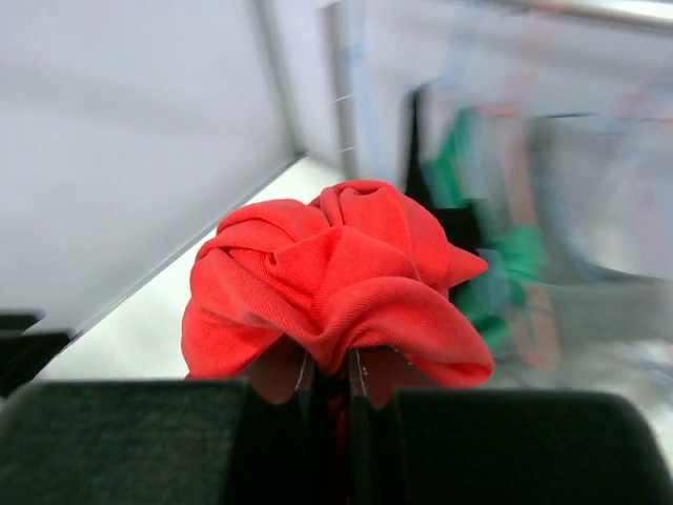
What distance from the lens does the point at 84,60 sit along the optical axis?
0.618 meters

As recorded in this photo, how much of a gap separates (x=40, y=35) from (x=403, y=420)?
749mm

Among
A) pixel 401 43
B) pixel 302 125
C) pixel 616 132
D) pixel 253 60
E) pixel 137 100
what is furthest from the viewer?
pixel 302 125

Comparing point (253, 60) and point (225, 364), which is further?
point (253, 60)

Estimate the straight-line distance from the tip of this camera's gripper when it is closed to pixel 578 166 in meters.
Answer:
0.438

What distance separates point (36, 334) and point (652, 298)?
57.0cm

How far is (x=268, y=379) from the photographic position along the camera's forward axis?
77 mm

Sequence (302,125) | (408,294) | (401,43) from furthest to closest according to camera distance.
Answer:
(302,125), (401,43), (408,294)

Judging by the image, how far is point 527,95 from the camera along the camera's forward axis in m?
0.518

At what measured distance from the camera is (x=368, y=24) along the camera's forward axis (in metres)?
0.622

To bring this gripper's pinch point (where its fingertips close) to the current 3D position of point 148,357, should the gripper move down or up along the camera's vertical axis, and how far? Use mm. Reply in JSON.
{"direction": "down", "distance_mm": 160}

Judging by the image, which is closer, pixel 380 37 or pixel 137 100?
pixel 380 37

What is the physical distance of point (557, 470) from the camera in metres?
0.030

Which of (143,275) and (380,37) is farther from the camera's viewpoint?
(143,275)

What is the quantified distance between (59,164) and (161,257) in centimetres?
29.0

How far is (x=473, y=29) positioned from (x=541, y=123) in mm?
160

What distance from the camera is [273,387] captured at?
0.235 feet

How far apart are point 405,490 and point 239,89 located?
36.52 inches

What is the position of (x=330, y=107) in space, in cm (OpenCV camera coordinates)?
(-1.5, -32.5, 88.7)

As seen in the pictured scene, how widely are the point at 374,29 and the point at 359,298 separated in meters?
0.633

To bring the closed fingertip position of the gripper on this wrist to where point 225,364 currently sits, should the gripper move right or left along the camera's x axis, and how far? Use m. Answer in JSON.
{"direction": "left", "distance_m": 0.031}

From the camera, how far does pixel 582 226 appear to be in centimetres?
47.7

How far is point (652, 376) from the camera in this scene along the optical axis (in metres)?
0.392

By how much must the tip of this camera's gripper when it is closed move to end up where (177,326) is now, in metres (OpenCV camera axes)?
(-0.298, 0.111, 0.613)

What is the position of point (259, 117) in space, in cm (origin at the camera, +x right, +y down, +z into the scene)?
(-17.9, -32.0, 93.3)

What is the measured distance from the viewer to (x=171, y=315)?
779 mm

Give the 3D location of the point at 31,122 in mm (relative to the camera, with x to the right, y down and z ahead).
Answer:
(-456, -201, 604)
